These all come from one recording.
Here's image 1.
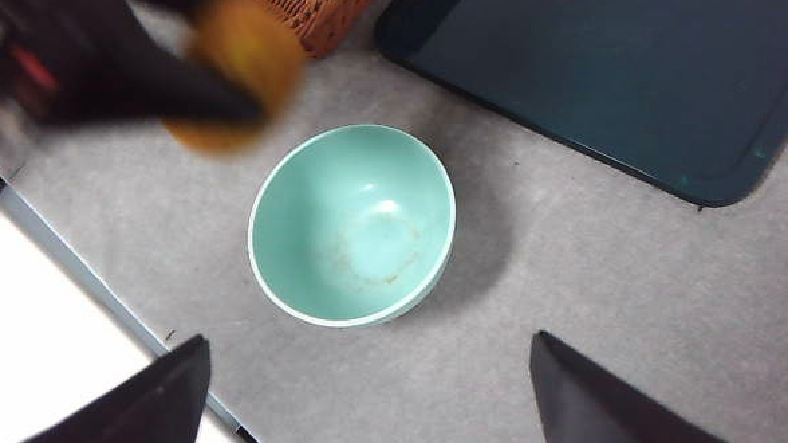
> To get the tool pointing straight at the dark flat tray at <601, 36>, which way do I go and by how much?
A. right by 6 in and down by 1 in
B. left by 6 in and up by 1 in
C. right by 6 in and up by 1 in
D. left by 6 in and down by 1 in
C
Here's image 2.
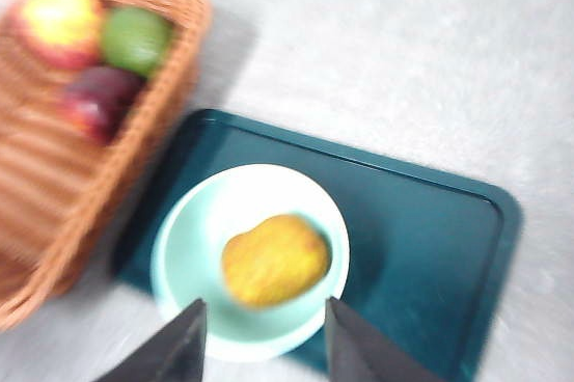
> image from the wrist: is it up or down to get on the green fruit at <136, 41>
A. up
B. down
A
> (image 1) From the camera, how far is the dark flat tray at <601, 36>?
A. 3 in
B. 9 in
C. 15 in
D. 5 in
C
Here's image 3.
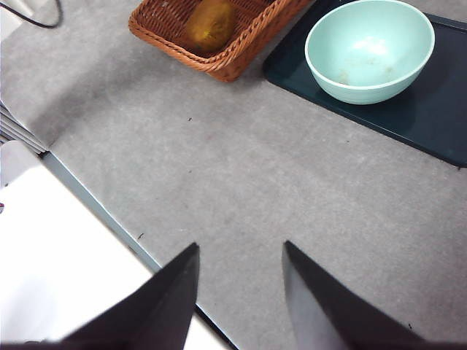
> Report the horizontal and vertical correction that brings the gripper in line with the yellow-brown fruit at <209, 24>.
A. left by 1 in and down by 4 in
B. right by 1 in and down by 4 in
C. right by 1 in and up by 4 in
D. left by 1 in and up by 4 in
D
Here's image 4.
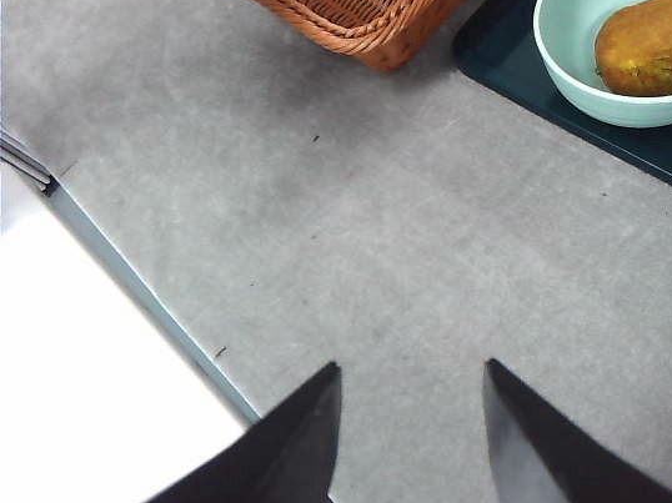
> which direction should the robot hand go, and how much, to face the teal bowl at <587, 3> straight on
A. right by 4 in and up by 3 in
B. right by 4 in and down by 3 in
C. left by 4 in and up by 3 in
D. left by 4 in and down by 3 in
A
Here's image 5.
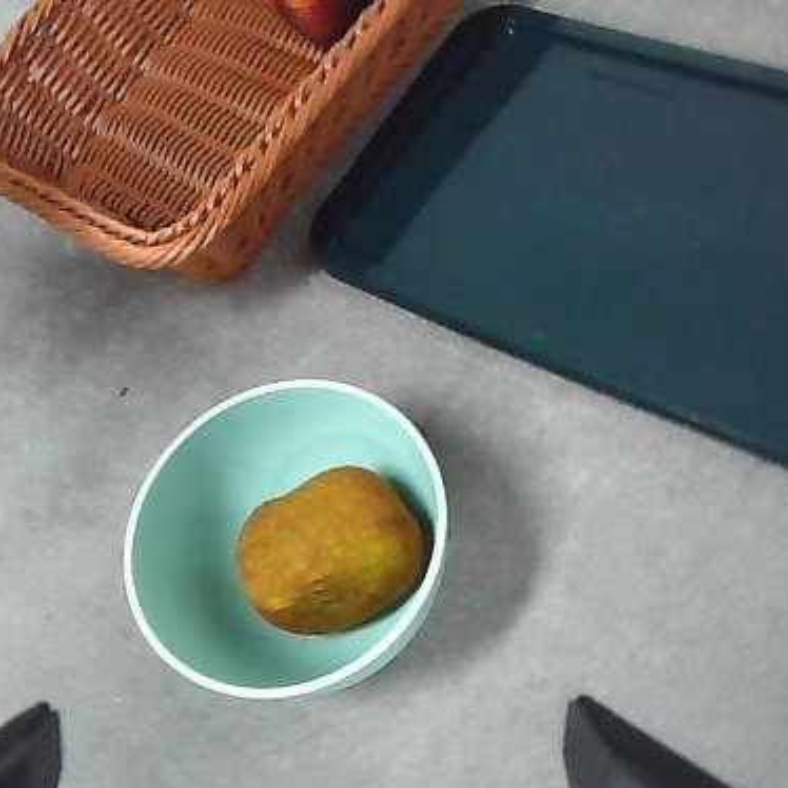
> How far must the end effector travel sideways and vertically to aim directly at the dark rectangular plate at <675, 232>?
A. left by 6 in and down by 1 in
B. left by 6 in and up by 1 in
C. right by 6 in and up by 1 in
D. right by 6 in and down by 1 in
C
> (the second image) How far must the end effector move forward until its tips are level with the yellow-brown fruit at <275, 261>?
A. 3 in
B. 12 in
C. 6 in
C
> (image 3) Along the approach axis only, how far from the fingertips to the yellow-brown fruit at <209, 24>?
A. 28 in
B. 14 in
B
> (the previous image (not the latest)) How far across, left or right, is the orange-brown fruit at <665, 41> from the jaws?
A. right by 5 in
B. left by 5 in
A
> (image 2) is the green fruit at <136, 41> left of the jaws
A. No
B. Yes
B
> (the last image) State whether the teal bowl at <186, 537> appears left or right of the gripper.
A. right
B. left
B
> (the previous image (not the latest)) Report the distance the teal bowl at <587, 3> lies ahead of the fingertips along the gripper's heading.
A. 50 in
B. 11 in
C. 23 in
B
